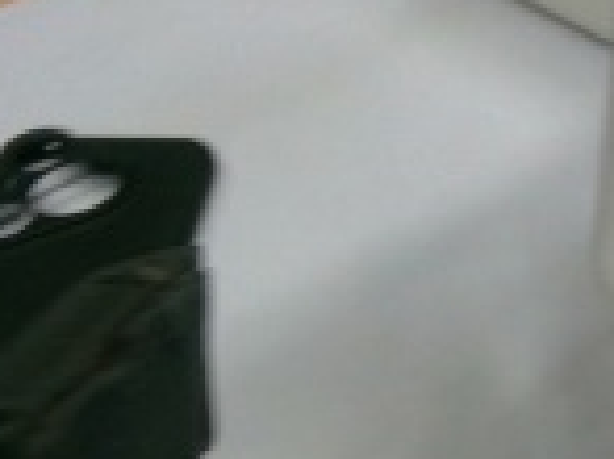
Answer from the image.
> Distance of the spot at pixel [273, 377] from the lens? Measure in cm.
roughly 26.7 centimetres
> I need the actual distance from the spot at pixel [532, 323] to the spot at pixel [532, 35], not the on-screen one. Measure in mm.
roughly 169 millimetres
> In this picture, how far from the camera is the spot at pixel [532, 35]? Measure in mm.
roughly 391 millimetres
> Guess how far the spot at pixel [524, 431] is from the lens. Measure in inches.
roughly 9.5 inches
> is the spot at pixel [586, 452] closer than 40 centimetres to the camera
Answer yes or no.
yes
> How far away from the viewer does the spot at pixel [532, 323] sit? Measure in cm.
roughly 27.0 centimetres
